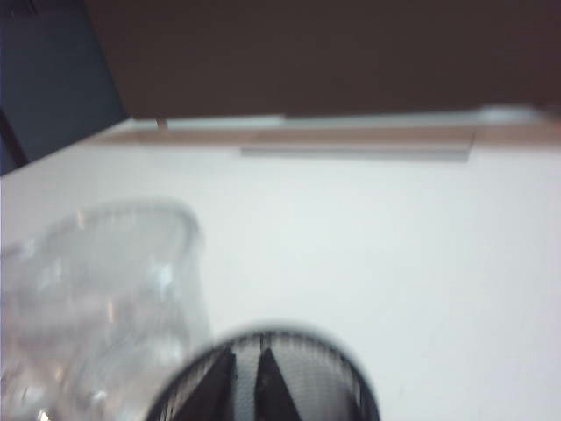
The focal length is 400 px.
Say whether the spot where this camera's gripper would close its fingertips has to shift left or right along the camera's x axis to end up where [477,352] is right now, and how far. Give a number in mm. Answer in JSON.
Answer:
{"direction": "right", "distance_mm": 141}

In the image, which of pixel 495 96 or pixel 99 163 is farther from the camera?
pixel 99 163

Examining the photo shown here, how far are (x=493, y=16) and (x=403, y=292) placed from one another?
442 mm

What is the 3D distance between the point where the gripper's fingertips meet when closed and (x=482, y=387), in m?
0.219

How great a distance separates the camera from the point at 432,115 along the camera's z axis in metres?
0.667

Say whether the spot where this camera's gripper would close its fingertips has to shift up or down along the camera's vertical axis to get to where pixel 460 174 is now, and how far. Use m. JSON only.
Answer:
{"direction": "up", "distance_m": 0.081}

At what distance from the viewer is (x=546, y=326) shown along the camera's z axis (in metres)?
0.283

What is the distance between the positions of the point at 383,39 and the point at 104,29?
1.980 feet

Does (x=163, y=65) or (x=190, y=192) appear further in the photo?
(x=163, y=65)

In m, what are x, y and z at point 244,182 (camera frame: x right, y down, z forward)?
(-0.062, -0.039, 0.595)

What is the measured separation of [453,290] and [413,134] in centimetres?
36.8

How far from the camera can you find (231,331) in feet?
1.084

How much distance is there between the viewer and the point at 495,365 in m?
0.264

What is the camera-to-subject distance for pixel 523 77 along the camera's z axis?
0.580 metres

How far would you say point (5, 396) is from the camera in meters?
0.244

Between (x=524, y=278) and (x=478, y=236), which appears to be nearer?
(x=524, y=278)

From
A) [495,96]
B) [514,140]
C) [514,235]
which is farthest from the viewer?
[495,96]

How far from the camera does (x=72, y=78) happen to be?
2901mm

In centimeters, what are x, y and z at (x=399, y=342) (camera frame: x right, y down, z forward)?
(8.3, 9.8, 29.3)

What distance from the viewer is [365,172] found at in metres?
0.550

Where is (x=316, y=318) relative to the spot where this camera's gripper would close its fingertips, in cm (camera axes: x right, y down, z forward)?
(3.4, 5.3, 23.1)

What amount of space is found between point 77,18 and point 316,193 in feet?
10.257

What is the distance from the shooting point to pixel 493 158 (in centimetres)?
51.8

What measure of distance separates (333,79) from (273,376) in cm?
67.5

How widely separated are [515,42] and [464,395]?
0.511m

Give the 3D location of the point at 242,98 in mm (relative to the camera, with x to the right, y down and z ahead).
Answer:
(-87, -224, 808)

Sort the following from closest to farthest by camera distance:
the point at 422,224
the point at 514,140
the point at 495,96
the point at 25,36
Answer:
the point at 422,224 < the point at 514,140 < the point at 495,96 < the point at 25,36
